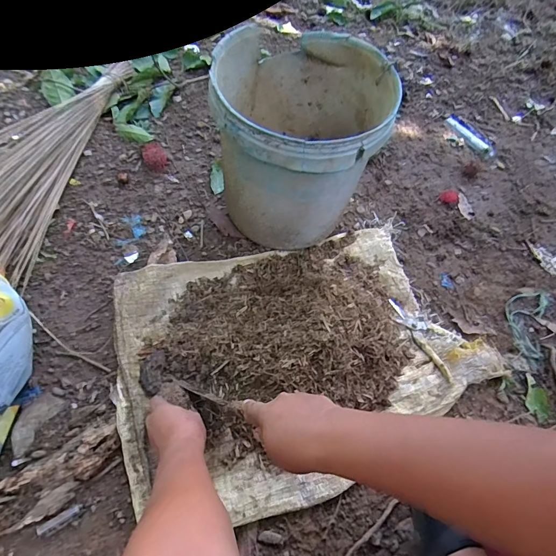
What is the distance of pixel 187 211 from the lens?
0.835 metres

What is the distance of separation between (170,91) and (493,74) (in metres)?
1.110

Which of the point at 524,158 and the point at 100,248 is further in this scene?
the point at 524,158

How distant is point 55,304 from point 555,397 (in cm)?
92.6

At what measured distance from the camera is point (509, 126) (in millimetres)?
1142

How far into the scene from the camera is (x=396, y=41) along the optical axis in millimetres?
1427

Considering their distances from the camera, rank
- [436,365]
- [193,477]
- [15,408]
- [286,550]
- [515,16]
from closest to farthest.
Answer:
1. [193,477]
2. [286,550]
3. [15,408]
4. [436,365]
5. [515,16]

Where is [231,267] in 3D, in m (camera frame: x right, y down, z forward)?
(-0.094, -0.021, 0.759)

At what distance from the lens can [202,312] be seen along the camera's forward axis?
68.3 centimetres

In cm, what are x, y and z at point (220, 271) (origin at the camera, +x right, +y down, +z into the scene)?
(-11.6, -1.4, 75.0)

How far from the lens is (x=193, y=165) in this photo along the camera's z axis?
92.0 centimetres

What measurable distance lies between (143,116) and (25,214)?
0.414 metres

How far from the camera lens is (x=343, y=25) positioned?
1521mm

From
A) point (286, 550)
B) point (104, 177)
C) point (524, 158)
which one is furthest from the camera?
point (524, 158)

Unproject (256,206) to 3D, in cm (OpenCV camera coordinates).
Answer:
(-3.8, -13.0, 67.6)

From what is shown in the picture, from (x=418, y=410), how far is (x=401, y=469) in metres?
0.399

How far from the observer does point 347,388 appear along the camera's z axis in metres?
0.601

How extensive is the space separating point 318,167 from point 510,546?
45.6 centimetres

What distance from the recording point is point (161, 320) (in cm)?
67.8

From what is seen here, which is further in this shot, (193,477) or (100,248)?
(100,248)

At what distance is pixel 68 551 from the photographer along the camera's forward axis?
1.636 ft

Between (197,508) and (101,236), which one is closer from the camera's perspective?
(197,508)

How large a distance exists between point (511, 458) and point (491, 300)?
0.640 m
